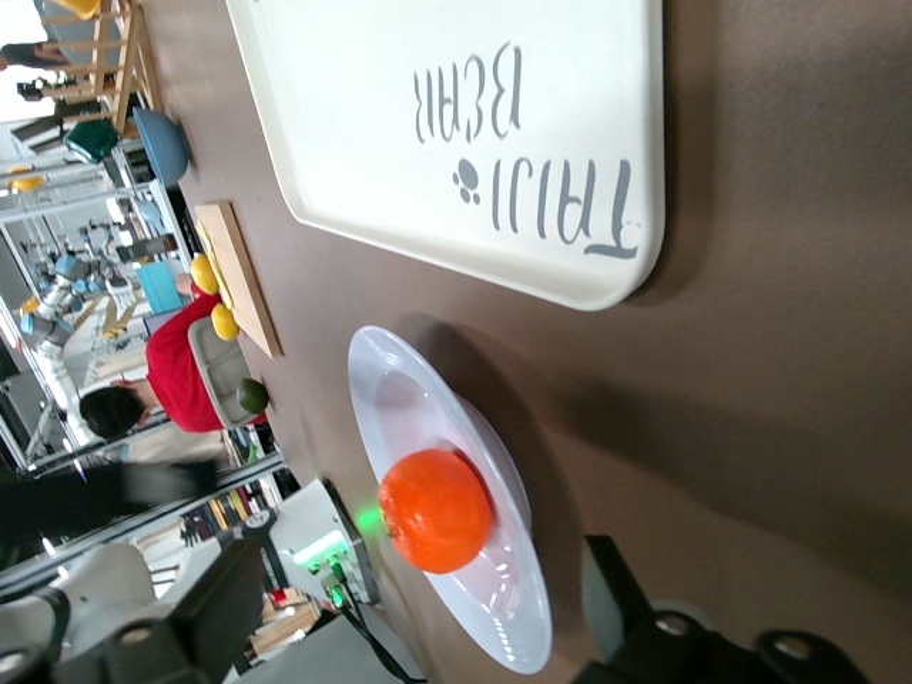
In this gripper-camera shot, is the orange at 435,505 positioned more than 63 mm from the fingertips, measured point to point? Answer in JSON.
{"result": true}
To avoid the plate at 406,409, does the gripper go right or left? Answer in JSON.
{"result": "right"}
